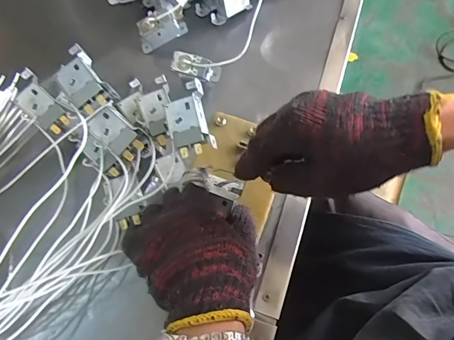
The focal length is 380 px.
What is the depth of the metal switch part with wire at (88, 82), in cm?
35.2
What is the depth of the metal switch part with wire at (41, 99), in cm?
41.7
